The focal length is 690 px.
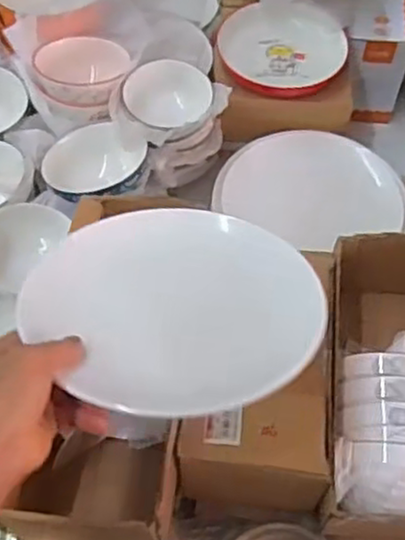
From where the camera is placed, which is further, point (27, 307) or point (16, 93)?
point (16, 93)

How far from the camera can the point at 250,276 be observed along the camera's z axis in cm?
55.1

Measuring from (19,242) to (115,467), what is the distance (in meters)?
0.277

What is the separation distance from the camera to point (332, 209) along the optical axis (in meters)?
0.901

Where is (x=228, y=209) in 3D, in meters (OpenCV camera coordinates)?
(0.035, -0.081, 0.918)

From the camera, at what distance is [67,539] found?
67.1cm

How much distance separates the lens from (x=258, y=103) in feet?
3.076

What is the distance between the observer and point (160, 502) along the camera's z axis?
569 mm

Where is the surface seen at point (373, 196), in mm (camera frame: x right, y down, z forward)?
(220, -94, 887)

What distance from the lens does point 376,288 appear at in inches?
30.28

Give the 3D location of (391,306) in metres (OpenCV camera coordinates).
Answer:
(0.219, 0.042, 0.803)

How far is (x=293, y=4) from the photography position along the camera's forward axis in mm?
967

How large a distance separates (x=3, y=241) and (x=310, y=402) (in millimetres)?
389

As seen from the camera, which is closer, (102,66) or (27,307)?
(27,307)

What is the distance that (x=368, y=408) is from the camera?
0.667 meters

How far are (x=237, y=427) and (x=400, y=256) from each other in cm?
26.7

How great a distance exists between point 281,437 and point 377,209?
386 millimetres

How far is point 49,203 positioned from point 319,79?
0.404 m

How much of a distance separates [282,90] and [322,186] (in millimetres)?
156

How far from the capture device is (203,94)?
36.23 inches
